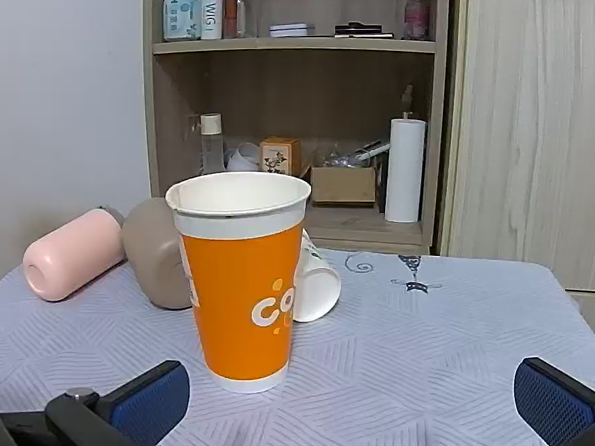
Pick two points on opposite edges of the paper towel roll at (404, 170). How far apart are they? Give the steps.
True span ≈ 18.2 cm
Edge pixels: (400, 222), (409, 118)
Apparent span = sqrt((409 - 400)^2 + (222 - 118)^2) = 104 px
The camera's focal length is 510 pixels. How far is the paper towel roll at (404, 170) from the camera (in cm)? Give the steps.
Depth = focal length * true span / apparent span = 510 * 18.2 / 104 = 89.2 cm
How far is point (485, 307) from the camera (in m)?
0.451
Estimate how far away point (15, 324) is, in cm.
37.7
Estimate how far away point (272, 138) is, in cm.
102.0
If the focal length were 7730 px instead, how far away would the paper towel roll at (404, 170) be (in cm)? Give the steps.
Depth = focal length * true span / apparent span = 7730 * 18.2 / 104 = 1352.8 cm
